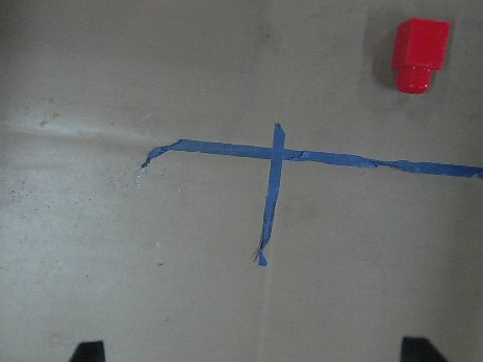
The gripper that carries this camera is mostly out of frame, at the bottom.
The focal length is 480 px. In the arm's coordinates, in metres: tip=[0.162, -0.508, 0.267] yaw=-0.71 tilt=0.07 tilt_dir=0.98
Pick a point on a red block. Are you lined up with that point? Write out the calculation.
Red block: pixel (421, 53)
Where the gripper would land: (231, 227)
Error right in the image ≈ 0.153 m
Error up in the image ≈ 0.142 m
Image right, in the arm's axes = (cos(yaw), sin(yaw)) = (cos(-0.71), sin(-0.71)) = (0.758, -0.652)
Image up, in the arm's axes = (-sin(yaw), cos(yaw)) = (0.652, 0.758)
Move = error right · image right + error up · image up = 0.153 · (0.758, -0.652) + 0.142 · (0.652, 0.758) = (0.209, 0.008) m
Target = tip + move = (0.162, -0.508) + (0.209, 0.008) = (0.371, -0.500) m
Length of the move = √(0.209² + 0.008²) = 0.209 m
Lined up (within 0.02 m)? 0.209 ≥ 0.02, so no
